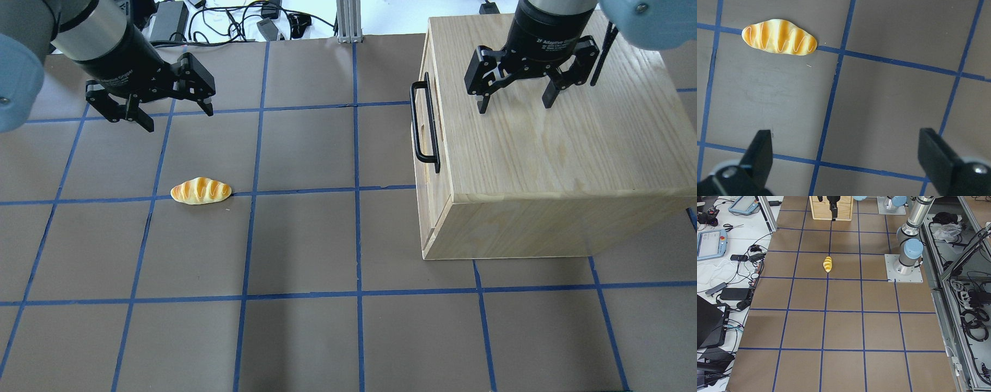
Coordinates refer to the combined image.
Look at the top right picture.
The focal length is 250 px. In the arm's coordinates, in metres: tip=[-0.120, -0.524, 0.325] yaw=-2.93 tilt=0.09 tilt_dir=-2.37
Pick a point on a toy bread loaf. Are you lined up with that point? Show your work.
Toy bread loaf: pixel (780, 37)
Going straight down, the gripper lands at: (824, 69)
Gap right in the picture ≈ -0.079 m
Gap up in the picture ≈ 0.063 m
Picture right, in the arm's axes = (cos(yaw), sin(yaw)) = (cos(-2.93), sin(-2.93)) = (-0.978, -0.210)
Picture up, in the arm's axes = (-sin(yaw), cos(yaw)) = (0.210, -0.978)
Move = gap right × picture right + gap up × picture up = -0.079 × (-0.978, -0.210) + 0.063 × (0.210, -0.978) = (0.090, -0.045) m
Target = tip + move = (-0.120, -0.524) + (0.090, -0.045) = (-0.030, -0.569) m
Distance to move = √(0.090² + (-0.045)²) = 0.101 m
Lined up (within 0.02 m)? 0.101 ≥ 0.02, so no
